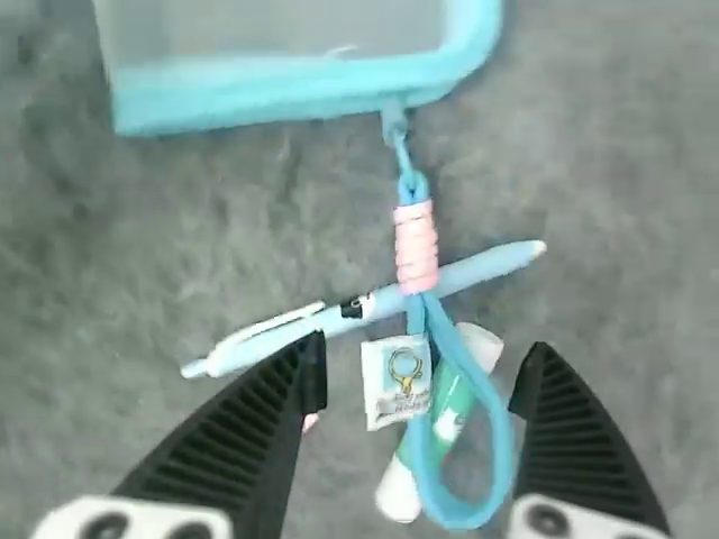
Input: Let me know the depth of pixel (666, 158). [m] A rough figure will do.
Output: 0.20 metres.
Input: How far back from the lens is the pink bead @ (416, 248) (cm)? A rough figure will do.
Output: 18 centimetres.
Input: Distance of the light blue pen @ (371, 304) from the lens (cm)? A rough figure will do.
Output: 19 centimetres.
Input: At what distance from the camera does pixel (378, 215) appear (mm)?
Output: 192 millimetres.
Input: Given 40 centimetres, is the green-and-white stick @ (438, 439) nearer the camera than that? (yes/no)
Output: Yes.
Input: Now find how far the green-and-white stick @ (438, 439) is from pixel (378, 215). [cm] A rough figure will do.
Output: 9 centimetres.
